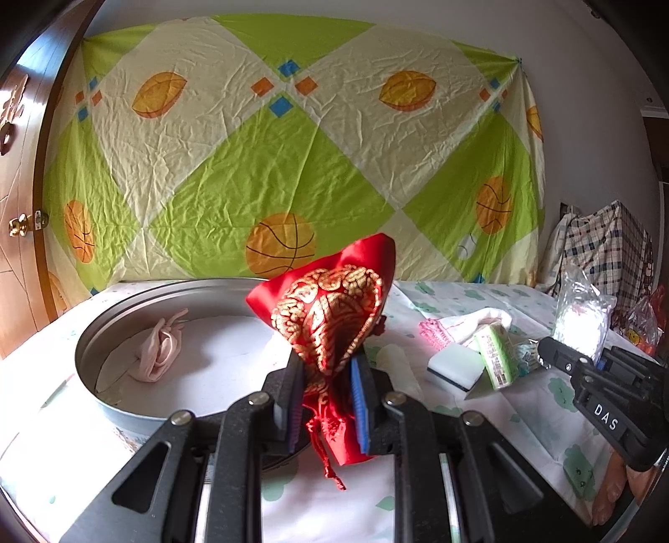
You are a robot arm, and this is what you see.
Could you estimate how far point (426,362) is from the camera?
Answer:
roughly 27.7 cm
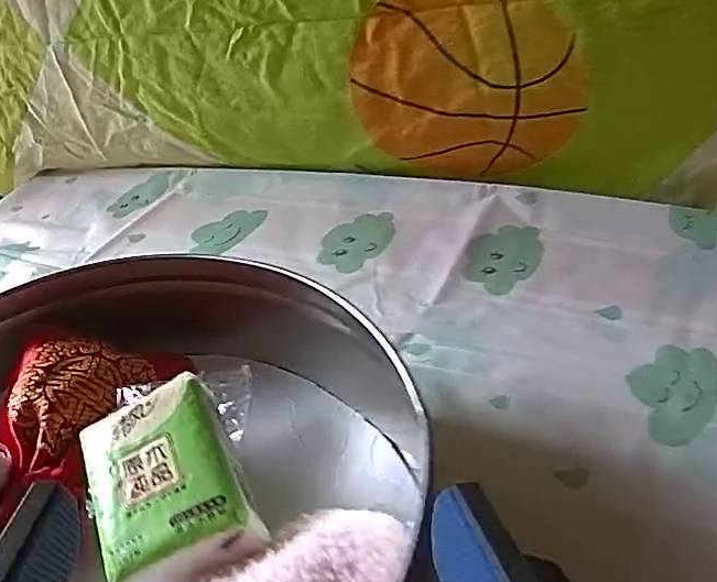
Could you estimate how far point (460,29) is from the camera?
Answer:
roughly 35.6 cm
